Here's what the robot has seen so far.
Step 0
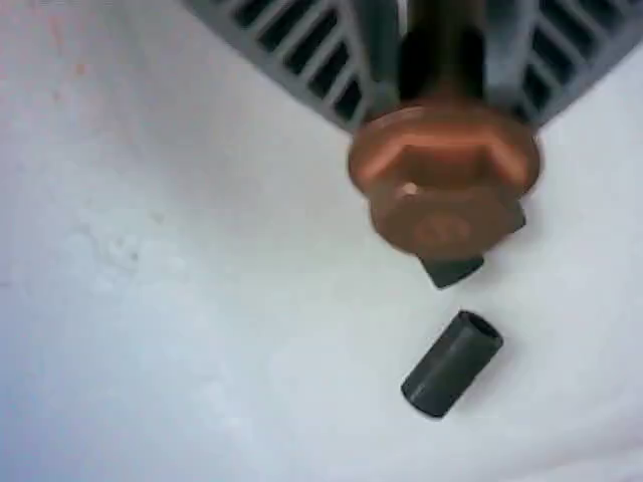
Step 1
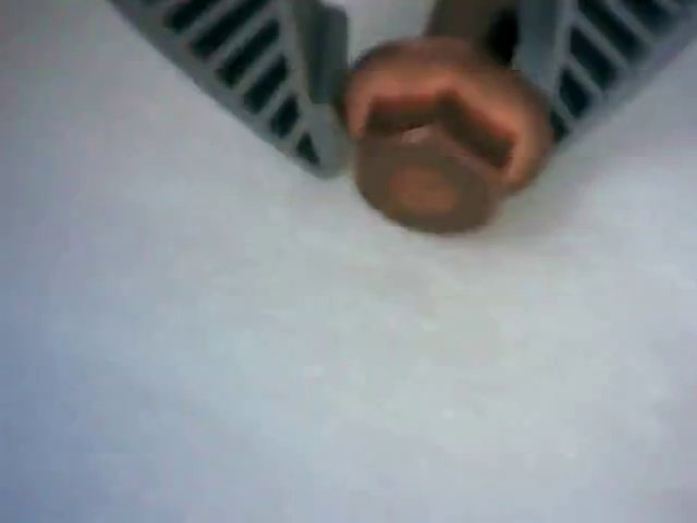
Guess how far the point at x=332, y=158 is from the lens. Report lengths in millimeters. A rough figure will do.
about 102 millimetres
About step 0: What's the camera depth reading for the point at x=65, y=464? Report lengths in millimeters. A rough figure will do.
about 271 millimetres
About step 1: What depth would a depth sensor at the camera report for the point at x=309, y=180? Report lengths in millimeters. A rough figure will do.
about 127 millimetres
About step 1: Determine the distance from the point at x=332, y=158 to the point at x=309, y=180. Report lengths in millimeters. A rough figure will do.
about 26 millimetres
